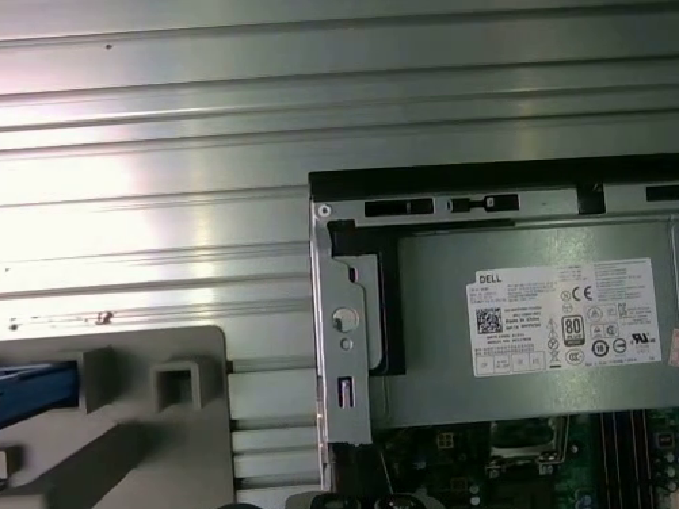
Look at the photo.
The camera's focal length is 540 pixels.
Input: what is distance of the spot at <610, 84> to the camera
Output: About 39.5 cm.
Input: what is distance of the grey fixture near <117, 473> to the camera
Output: About 31.7 cm.
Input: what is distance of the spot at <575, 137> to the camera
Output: About 39.1 cm.
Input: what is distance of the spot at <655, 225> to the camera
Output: About 22.3 cm.
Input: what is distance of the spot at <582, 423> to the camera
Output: About 35.7 cm.
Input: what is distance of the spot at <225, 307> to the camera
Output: About 37.0 cm.
